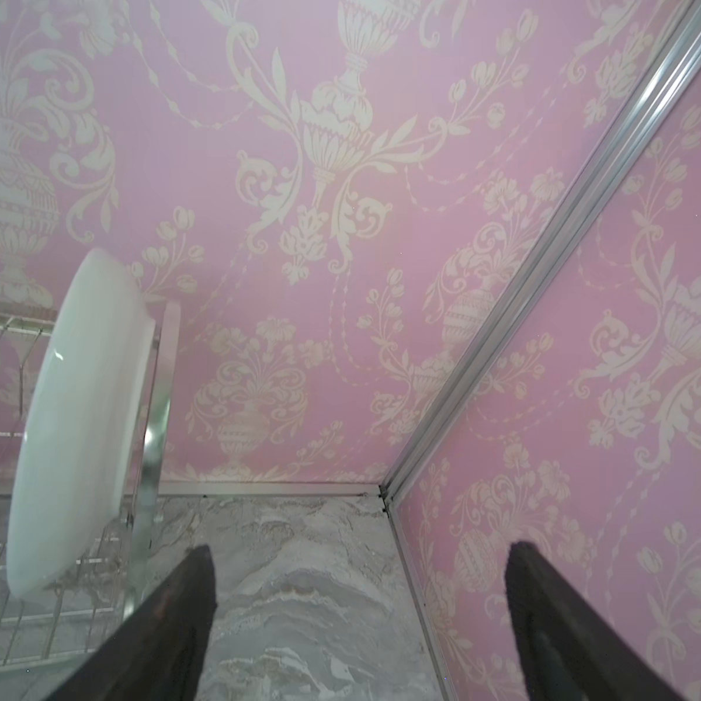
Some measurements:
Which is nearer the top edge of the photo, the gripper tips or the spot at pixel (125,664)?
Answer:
the gripper tips
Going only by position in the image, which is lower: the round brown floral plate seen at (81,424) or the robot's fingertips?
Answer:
the robot's fingertips
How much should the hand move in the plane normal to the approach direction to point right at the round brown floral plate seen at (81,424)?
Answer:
left by 5.2 in, then down by 1.1 in
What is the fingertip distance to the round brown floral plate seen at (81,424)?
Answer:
~6.3 in
